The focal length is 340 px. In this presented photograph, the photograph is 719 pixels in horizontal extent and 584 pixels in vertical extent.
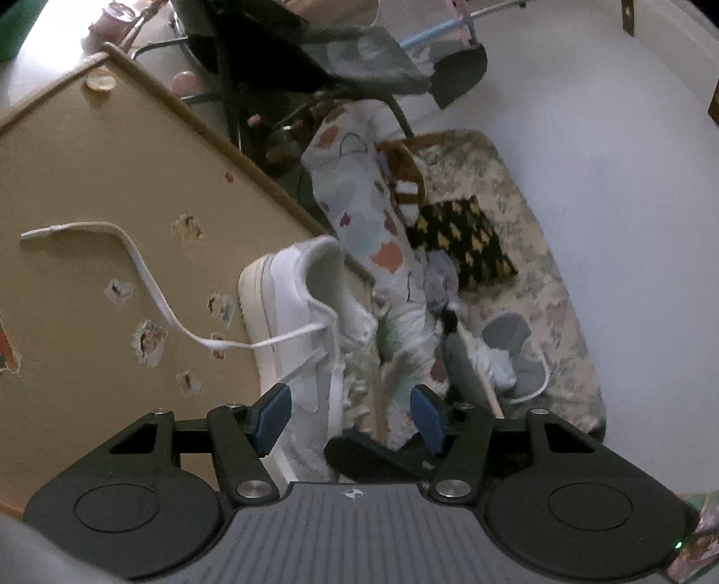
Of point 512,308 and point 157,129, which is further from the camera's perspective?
point 512,308

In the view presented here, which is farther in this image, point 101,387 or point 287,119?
point 287,119

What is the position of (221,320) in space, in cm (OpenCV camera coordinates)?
(-9.1, 0.6, 22.0)

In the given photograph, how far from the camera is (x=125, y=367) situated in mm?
143

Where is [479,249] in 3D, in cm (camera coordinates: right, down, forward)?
(47.8, -23.7, 121.9)

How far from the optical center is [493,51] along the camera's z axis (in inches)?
60.19

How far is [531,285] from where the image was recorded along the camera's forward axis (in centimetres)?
122.4

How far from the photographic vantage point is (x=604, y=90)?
1.135m

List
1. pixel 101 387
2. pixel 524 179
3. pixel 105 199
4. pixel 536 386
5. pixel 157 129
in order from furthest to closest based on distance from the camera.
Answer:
pixel 524 179 > pixel 536 386 > pixel 157 129 > pixel 105 199 > pixel 101 387

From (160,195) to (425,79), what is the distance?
97.7cm

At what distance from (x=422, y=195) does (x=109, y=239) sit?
1254 mm

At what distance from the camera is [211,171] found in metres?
0.266

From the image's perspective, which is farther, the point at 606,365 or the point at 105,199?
the point at 606,365

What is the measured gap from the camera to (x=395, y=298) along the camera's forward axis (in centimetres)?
87.7

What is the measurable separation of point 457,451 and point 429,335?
80.3cm

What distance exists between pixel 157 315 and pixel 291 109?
1422 millimetres

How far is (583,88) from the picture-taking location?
1.213 metres

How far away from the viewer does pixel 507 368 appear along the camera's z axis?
42.31 inches

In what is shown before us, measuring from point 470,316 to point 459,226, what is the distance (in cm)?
35.5

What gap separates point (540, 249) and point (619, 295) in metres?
0.411

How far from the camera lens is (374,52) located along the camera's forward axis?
2.966ft

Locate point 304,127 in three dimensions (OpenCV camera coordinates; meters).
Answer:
(-0.202, -0.737, 1.201)

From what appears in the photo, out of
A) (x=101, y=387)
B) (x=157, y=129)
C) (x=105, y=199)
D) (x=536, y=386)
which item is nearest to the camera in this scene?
(x=101, y=387)
